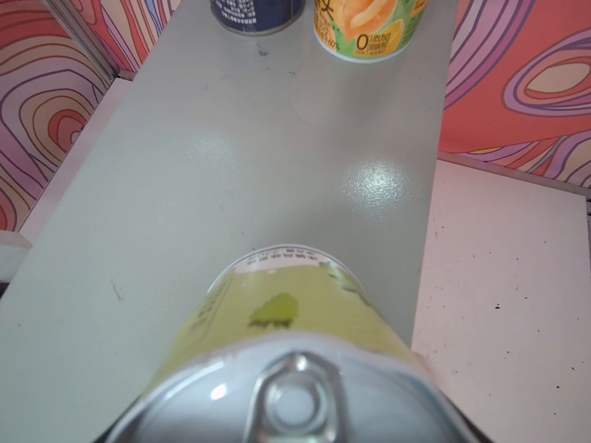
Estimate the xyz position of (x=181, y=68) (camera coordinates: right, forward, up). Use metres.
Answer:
(-0.082, 0.175, 0.103)

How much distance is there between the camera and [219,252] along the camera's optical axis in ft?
0.445

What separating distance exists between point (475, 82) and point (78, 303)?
1.925 ft

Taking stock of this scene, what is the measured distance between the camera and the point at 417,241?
0.137 meters

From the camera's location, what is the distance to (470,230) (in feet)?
1.662

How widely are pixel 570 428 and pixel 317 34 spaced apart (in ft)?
2.090

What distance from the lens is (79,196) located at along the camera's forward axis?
145mm

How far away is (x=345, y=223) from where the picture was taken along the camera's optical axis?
14.1 centimetres

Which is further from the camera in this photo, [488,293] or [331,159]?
[488,293]

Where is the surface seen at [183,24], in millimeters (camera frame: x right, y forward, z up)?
(-87, 188, 142)

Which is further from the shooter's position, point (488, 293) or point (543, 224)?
point (543, 224)

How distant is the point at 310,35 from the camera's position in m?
0.184

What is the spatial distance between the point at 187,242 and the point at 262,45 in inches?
5.65

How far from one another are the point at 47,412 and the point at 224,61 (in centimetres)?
21.3

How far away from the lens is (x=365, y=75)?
17.2 cm

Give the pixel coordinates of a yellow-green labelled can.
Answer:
(291, 306)

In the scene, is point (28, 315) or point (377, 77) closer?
point (28, 315)

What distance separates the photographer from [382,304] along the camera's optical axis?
12.8 cm
